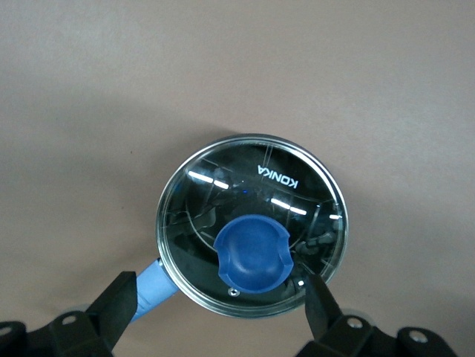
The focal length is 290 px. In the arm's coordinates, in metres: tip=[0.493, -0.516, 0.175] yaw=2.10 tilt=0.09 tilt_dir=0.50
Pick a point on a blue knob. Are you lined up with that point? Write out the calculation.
Blue knob: at (251, 253)
Going straight down, the gripper lands at: (225, 255)
Gap right in the image ≈ 0.019 m
Gap up in the image ≈ 0.001 m
Image right, in the arm's axes = (cos(yaw), sin(yaw)) = (cos(2.10), sin(2.10)) = (-0.505, 0.863)
Image up, in the arm's axes = (-sin(yaw), cos(yaw)) = (-0.863, -0.505)
Move = gap right × image right + gap up × image up = 0.019 × (-0.505, 0.863) + 0.001 × (-0.863, -0.505) = (-0.010, 0.016) m
New position = tip + move = (0.493, -0.516) + (-0.010, 0.016) = (0.483, -0.500) m
Distance to move = √((-0.010)² + 0.016²) = 0.019 m
Lined up (within 0.02 m)? 0.019 < 0.02, so yes
